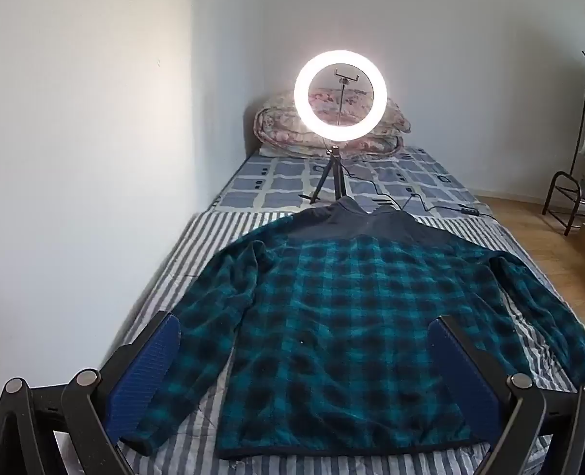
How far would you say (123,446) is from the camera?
0.303m

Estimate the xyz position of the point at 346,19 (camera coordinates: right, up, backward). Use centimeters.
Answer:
(32.7, 135.6, -149.4)

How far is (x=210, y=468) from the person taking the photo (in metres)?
0.301

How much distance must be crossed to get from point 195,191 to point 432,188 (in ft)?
3.157

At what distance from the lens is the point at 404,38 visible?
5.037 ft

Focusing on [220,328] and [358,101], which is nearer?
[220,328]

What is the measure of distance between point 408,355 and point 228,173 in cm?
99.0

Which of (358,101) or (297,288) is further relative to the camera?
(358,101)

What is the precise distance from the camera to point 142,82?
1.559ft

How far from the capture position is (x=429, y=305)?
1.840 feet

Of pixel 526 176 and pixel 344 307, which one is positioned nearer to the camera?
pixel 344 307

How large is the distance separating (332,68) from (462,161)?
1598mm

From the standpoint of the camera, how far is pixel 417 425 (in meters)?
0.343

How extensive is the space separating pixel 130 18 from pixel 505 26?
7.800 ft

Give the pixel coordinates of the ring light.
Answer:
[340,98]

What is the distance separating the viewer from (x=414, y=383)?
1.346 ft

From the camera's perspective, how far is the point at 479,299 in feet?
1.809

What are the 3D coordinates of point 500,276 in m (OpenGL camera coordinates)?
(0.512, -0.098, -0.614)

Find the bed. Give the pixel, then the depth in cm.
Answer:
(184, 264), 67.9 cm
